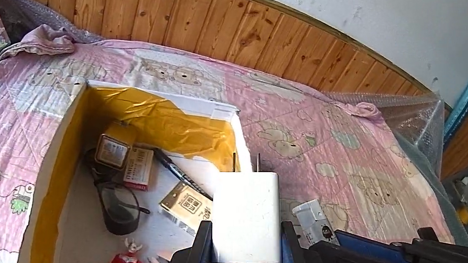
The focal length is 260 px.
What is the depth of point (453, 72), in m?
0.794
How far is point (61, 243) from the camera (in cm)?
25.2
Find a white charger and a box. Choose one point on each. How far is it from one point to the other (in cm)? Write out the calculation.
White charger: at (246, 213), depth ≈ 10.9 cm
Box: at (68, 245), depth ≈ 25.6 cm
Offset in the image plane ≈ 23.6 cm
Depth offset = 25.6 - 10.9 = 14.7 cm
Total distance = sqrt(offset in the image plane^2 + depth offset^2) = sqrt(23.6^2 + 14.7^2) = 27.8 cm
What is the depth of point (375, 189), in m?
0.595
